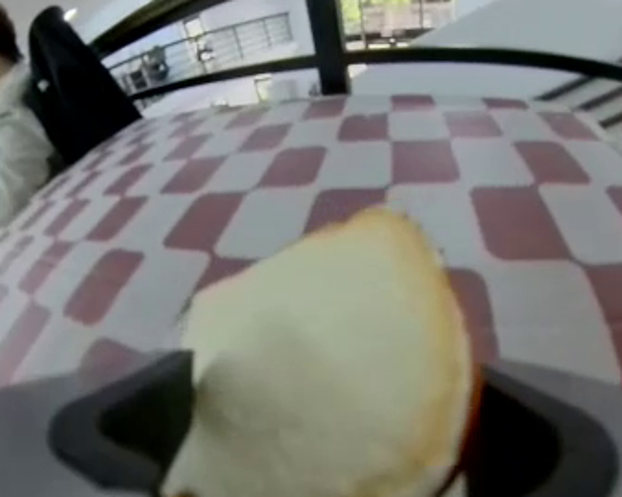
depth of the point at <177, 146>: 0.41 metres
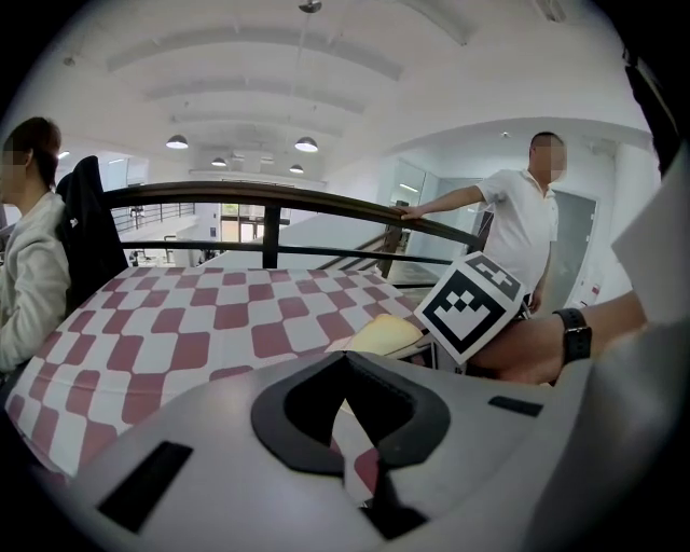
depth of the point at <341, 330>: 0.32 metres
